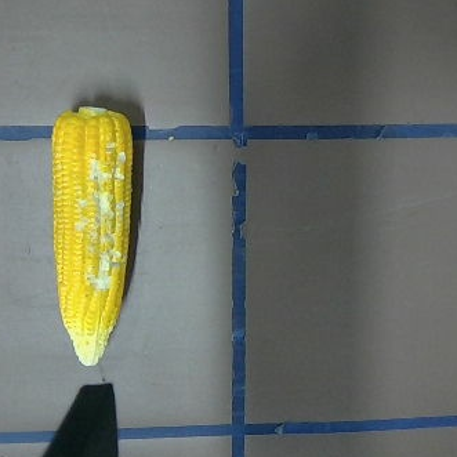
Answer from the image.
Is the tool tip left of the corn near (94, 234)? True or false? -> false
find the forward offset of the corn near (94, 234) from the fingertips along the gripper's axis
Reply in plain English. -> The approach depth from the fingertips to the corn near (94, 234) is about 26 cm.
